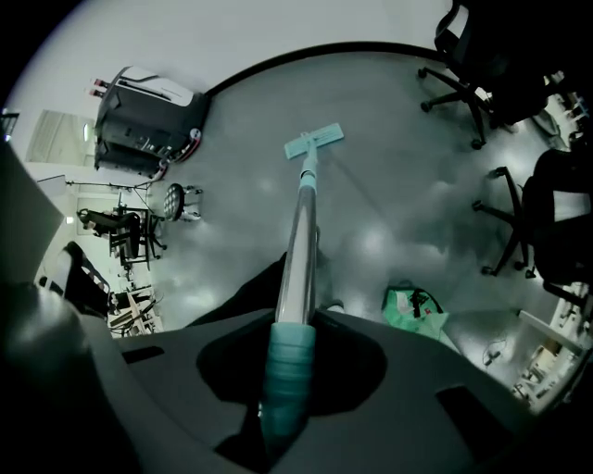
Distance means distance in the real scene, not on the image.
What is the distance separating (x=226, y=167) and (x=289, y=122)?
23.73 inches

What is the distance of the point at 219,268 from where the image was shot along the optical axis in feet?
3.519

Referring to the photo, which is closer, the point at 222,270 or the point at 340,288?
the point at 340,288

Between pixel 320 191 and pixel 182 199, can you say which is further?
pixel 182 199

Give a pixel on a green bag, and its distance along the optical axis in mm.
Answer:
(415,310), 419 mm

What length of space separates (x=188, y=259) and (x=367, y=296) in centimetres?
162.3

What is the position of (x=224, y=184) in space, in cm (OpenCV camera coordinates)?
(-57.9, -42.5, 101.7)

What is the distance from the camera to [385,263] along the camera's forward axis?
663 mm

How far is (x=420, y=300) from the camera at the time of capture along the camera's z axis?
0.503 m

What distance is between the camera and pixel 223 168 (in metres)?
1.021

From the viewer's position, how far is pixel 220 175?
1.036m

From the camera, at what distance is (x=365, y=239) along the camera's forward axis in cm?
69.7

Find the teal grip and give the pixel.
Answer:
[283,380]

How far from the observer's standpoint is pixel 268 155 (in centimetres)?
87.4

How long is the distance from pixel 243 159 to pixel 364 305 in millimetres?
1279

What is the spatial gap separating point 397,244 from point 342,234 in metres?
0.303

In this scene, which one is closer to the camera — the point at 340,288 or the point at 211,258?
the point at 340,288

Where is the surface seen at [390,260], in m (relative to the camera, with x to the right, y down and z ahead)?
(0.495, 0.123, 0.654)

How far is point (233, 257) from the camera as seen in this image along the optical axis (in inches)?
39.67
